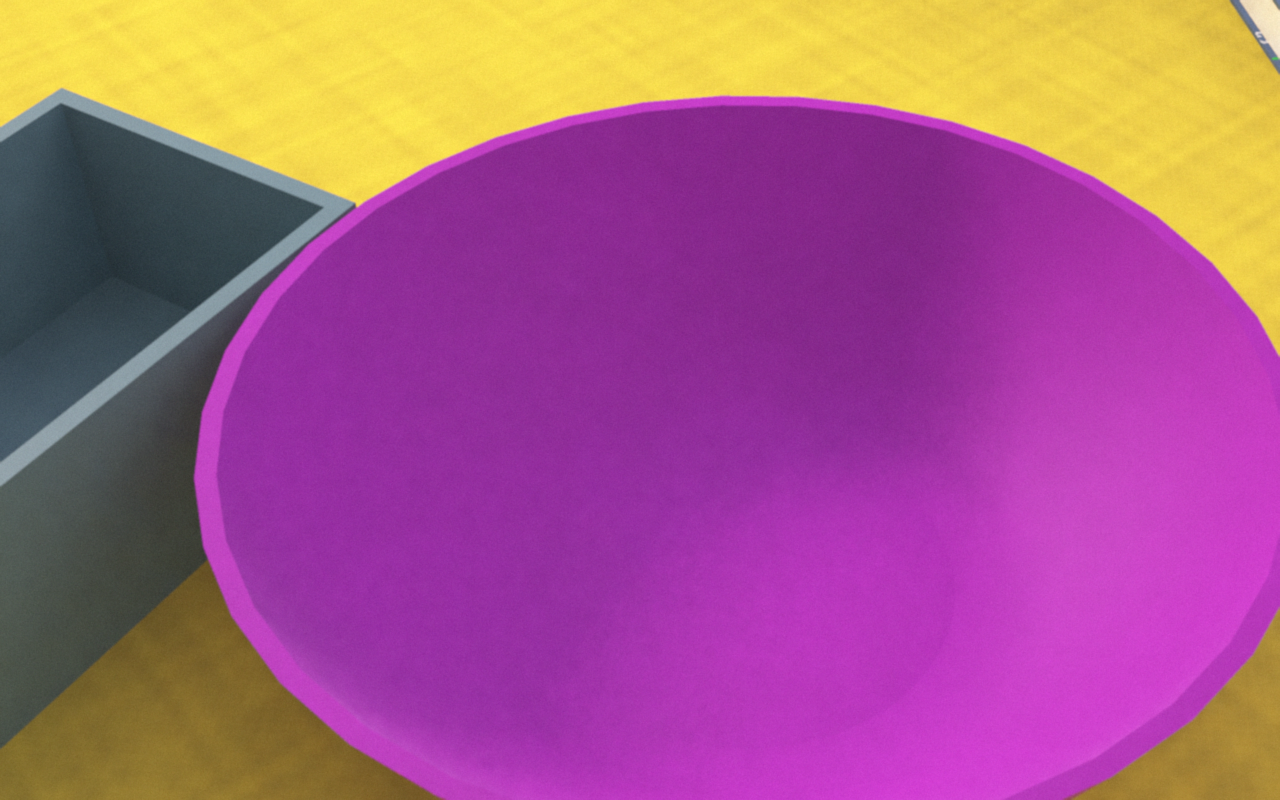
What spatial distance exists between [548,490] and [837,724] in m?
0.065

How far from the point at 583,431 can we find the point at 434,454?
1.11 inches

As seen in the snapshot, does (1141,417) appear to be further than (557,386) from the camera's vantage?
No

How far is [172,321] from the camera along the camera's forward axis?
336 millimetres

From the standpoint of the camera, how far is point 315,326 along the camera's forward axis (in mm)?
282

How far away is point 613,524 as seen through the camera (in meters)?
0.292

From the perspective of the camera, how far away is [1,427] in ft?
1.037

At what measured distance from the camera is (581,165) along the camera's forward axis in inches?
12.23

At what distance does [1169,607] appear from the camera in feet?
0.819

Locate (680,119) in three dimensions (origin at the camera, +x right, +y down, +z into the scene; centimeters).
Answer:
(0.7, -4.8, 31.2)

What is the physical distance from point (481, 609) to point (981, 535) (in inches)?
3.14

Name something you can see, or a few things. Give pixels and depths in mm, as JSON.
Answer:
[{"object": "bowl", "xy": [748, 465], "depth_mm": 301}]

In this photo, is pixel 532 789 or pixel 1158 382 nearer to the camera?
pixel 532 789

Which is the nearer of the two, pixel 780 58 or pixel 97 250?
pixel 97 250

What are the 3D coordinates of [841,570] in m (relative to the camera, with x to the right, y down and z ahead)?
(0.032, 0.027, 0.283)

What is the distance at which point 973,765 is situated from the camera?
0.245m

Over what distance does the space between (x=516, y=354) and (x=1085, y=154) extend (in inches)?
5.34

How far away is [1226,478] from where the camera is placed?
0.840 ft
